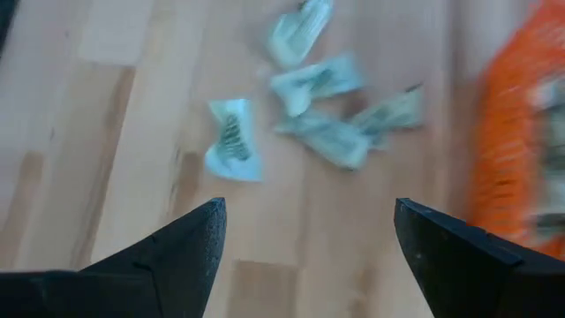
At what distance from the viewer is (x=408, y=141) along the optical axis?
19.6 centimetres

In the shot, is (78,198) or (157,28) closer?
(78,198)

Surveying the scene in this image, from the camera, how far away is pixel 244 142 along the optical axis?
0.189m

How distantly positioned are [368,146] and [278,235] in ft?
0.271

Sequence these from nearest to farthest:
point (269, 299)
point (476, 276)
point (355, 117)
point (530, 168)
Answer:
point (476, 276), point (530, 168), point (269, 299), point (355, 117)

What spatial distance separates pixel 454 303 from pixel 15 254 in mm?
237

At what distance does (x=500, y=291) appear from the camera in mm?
60

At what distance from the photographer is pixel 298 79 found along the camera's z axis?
198 mm

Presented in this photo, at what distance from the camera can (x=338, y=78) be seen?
0.659ft

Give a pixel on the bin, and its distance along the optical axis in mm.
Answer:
(511, 151), 152 mm

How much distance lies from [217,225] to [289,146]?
0.350 ft

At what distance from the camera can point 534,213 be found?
0.154 m

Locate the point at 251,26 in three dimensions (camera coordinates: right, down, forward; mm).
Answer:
(-25, -99, 211)

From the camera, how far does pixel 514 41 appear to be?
0.176 meters

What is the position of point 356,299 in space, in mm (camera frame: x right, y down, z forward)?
(44, 86, 175)

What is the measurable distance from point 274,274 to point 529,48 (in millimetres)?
201

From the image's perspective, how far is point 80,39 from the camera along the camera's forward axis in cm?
20.6
